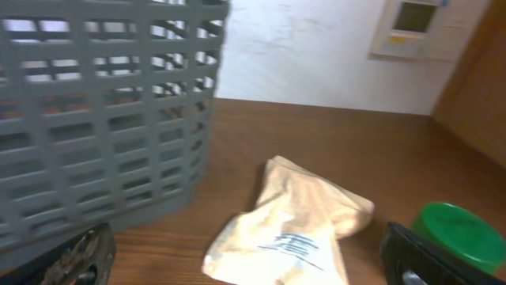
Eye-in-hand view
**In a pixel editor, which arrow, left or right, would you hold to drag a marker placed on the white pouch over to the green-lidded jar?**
Right.

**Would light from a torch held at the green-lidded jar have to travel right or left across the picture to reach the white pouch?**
Left.

